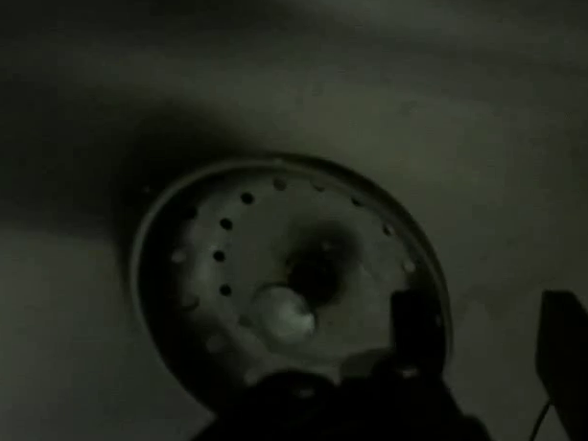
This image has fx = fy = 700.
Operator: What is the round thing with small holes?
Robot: a sink strainer
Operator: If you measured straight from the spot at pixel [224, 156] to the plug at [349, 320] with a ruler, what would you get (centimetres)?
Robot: 5.5 cm
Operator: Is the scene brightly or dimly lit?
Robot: dimly lit
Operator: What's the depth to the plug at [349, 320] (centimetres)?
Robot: 18.0 cm
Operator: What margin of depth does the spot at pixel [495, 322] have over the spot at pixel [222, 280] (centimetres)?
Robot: 7.3 cm
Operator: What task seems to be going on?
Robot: The gripper seems to be reaching for a sink strainer.
